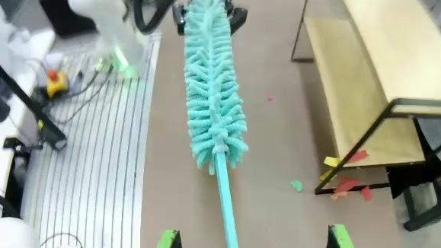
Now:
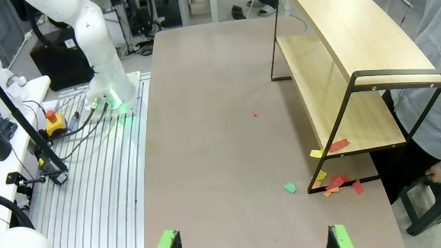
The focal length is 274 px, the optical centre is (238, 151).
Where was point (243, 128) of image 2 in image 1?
[255, 112]
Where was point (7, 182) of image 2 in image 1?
[4, 146]
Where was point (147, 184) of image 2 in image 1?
[147, 164]
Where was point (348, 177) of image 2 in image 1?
[358, 182]
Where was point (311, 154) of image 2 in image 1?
[326, 161]
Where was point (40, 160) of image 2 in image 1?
[39, 123]
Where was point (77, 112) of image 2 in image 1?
[81, 73]
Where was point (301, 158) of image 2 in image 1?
[312, 155]
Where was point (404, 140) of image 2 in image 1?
[423, 158]
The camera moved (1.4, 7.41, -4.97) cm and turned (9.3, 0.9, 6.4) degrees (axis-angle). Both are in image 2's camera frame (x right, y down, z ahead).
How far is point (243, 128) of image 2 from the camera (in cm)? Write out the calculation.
In image 1: (255, 112)
Lens distortion: small
Corrected for the turn = (255, 112) rotated by (-9.3, -0.9, -6.4) degrees = (249, 155)
Parallax in y = 155 − 128 = 27 px
Pixels from centre = 155 − 151 = 4 px
Depth = (focal length × move down − pixels from centre × move ahead) / parallax = (274 × 7.41 − 4 × (-4.97)) / 27 = (2030.34 − (-19.88)) / 27 = 2050.22 / 27 = 75.9 cm
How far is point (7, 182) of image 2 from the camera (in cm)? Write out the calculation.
In image 1: (4, 146)
Lens distortion: too large to triangulate
Depth ≈ 69.8 cm
